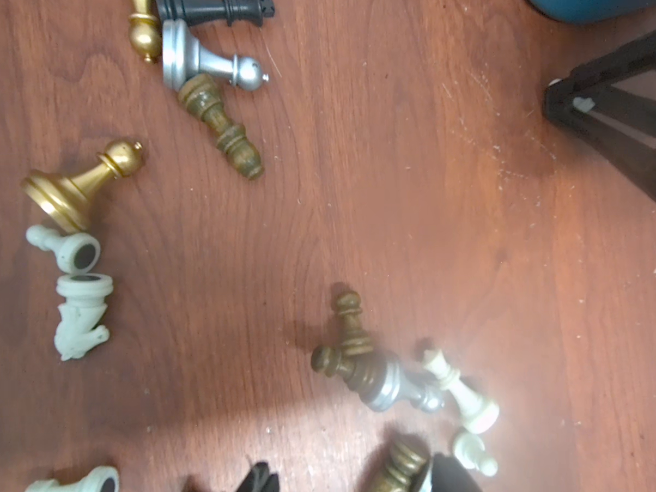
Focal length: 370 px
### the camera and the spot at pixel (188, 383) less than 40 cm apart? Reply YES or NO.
YES

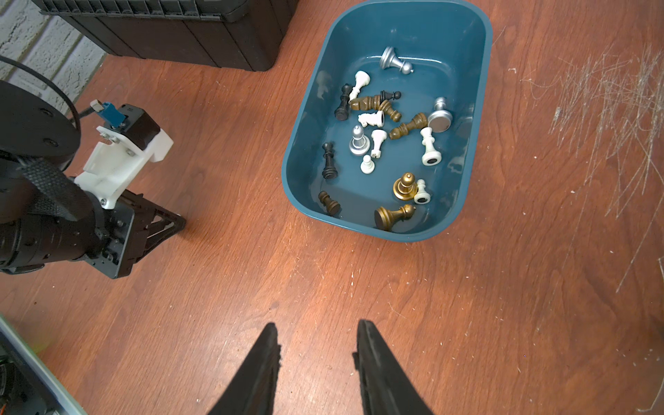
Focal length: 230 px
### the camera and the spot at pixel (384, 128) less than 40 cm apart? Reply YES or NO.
YES

